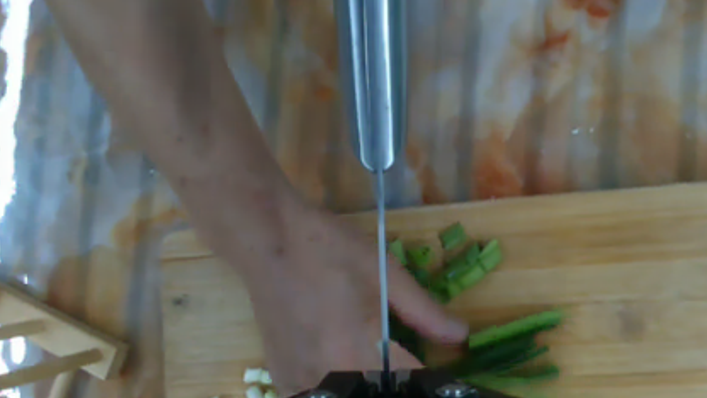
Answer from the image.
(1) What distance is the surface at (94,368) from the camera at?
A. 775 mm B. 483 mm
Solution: B.
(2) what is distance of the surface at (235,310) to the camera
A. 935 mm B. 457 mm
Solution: B.
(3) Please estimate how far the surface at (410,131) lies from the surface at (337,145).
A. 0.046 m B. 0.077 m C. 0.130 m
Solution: A.
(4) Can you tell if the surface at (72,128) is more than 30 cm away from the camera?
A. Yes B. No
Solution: A.
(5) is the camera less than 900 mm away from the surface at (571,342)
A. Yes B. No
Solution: A.
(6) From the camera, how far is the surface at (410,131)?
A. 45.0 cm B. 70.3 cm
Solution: A.
